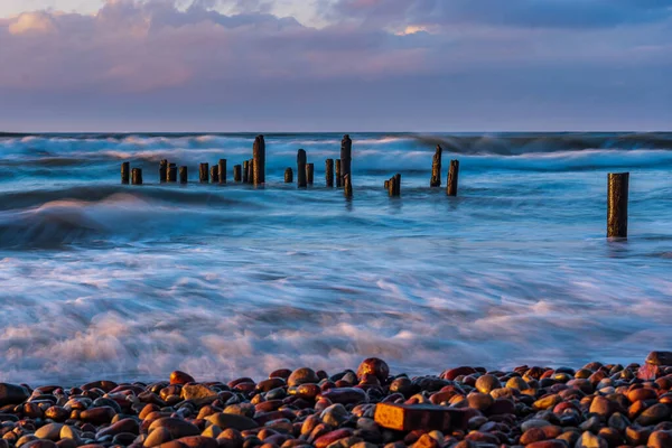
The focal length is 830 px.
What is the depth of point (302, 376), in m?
3.807
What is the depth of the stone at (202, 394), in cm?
361.5
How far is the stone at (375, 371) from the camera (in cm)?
389.1
